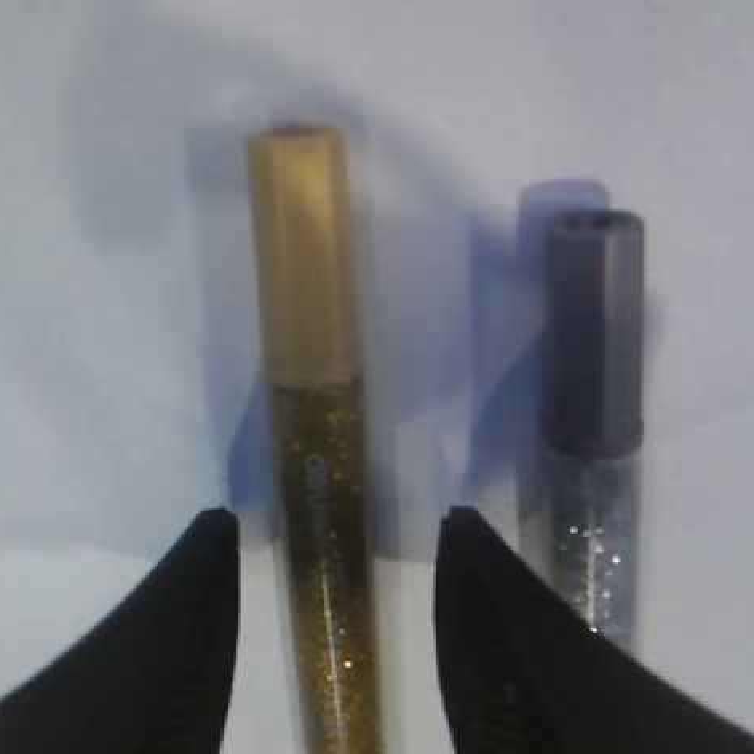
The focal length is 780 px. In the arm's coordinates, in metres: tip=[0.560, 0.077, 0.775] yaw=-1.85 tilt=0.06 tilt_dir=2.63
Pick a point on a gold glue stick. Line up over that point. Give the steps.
Gold glue stick: at (317, 478)
Where the gripper would land: (340, 563)
Offset right in the image ~ -0.003 m
Offset up in the image ~ 0.018 m
Image right, in the arm's axes = (cos(yaw), sin(yaw)) = (cos(-1.85), sin(-1.85)) = (-0.276, -0.961)
Image up, in the arm's axes = (-sin(yaw), cos(yaw)) = (0.961, -0.276)
Move = offset right * image right + offset up * image up = -0.003 * (-0.276, -0.961) + 0.018 * (0.961, -0.276) = (0.018, -0.002) m
New position = tip + move = (0.560, 0.077) + (0.018, -0.002) = (0.578, 0.075) m
Distance to move = sqrt(0.018**2 + (-0.002)**2) = 0.018 m
Already lined up (within 0.02 m)? 0.018 < 0.02, so yes
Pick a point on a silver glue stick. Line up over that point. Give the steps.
Silver glue stick: at (593, 401)
Where the gripper would land: (340, 563)
Offset right in the image ~ 0.034 m
Offset up in the image ~ 0.030 m
Image right, in the arm's axes = (cos(yaw), sin(yaw)) = (cos(-1.85), sin(-1.85)) = (-0.276, -0.961)
Image up, in the arm's axes = (-sin(yaw), cos(yaw)) = (0.961, -0.276)
Move = offset right * image right + offset up * image up = 0.034 * (-0.276, -0.961) + 0.030 * (0.961, -0.276) = (0.019, -0.041) m
New position = tip + move = (0.560, 0.077) + (0.019, -0.041) = (0.579, 0.036) m
Distance to move = sqrt(0.019**2 + (-0.041)**2) = 0.045 m
Already lined up (within 0.02 m)? 0.045 >= 0.02, so no
